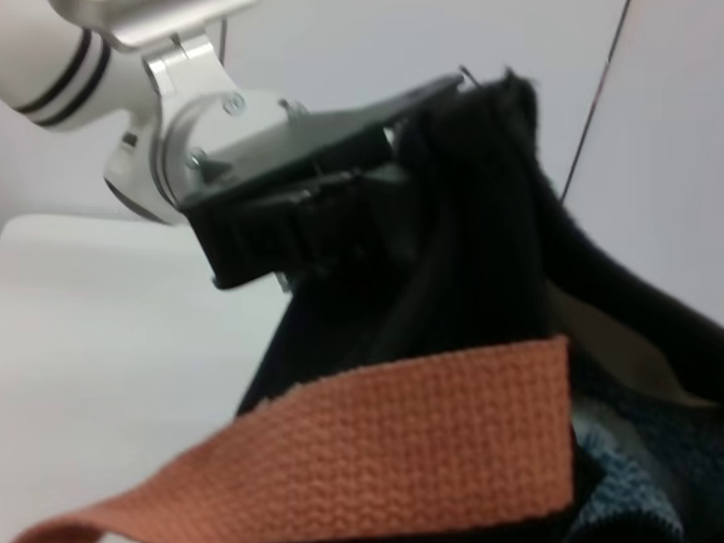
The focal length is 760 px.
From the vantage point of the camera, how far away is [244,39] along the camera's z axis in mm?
721

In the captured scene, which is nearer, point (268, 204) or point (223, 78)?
point (268, 204)

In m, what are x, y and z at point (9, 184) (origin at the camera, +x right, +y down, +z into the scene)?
(-0.337, -0.084, 0.740)

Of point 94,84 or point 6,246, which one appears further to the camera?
point 6,246

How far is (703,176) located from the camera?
67.5 centimetres

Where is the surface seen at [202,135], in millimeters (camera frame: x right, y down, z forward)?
(-59, -50, 283)

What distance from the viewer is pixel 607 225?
81.1 centimetres

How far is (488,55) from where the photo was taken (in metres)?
0.772

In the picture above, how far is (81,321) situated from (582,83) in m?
0.549

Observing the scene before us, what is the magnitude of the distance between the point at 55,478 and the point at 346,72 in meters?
0.464

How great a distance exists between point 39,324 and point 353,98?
0.367 metres

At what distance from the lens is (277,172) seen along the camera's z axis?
22.0cm

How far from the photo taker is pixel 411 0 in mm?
730

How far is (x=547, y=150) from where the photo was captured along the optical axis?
0.841 metres

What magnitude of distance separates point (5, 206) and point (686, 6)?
26.41 inches

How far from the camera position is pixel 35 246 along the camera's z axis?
0.698 meters

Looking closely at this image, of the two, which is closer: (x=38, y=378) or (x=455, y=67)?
(x=38, y=378)

